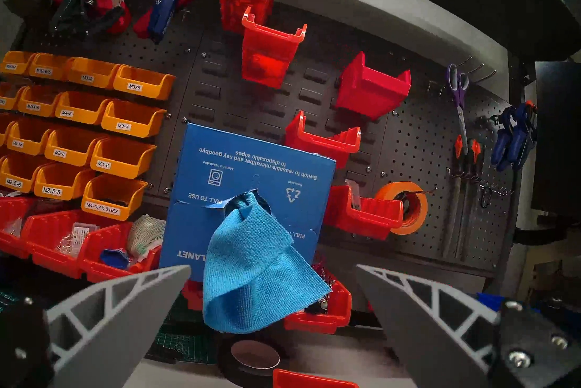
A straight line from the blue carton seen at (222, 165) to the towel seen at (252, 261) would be 0.133 m long.
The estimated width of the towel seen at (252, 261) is 0.084 m.
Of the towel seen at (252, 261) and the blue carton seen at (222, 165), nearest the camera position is the towel.
